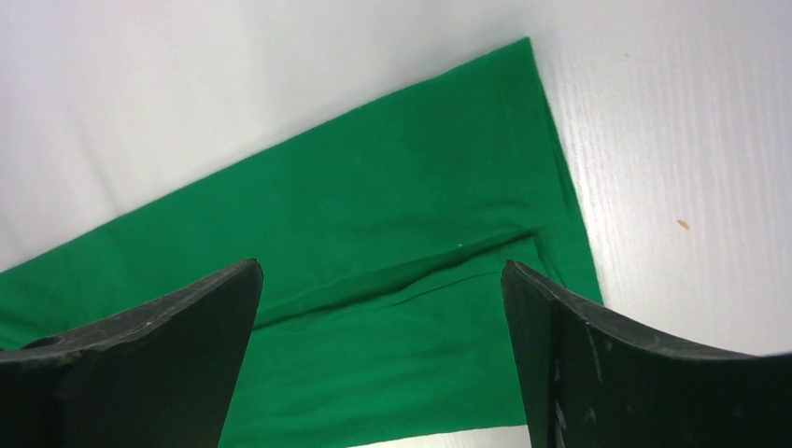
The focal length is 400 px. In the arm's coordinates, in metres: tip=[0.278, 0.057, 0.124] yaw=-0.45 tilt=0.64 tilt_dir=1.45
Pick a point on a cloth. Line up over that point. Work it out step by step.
Cloth: at (383, 212)
Spot straight below the gripper: (425, 204)
Offset right in the picture ≈ -0.027 m
Offset up in the picture ≈ -0.006 m
Picture right, in the arm's axes = (cos(yaw), sin(yaw)) = (cos(-0.45), sin(-0.45)) = (0.900, -0.435)
Picture up, in the arm's axes = (-sin(yaw), cos(yaw)) = (0.435, 0.900)
Move = offset right * picture right + offset up * picture up = -0.027 * (0.900, -0.435) + (-0.006) * (0.435, 0.900) = (-0.027, 0.006) m
Target = tip + move = (0.278, 0.057) + (-0.027, 0.006) = (0.251, 0.063) m
Distance to move = sqrt((-0.027)^2 + 0.006^2) = 0.028 m
Lined up before moving (within 0.02 m)? 0.028 >= 0.02, so no
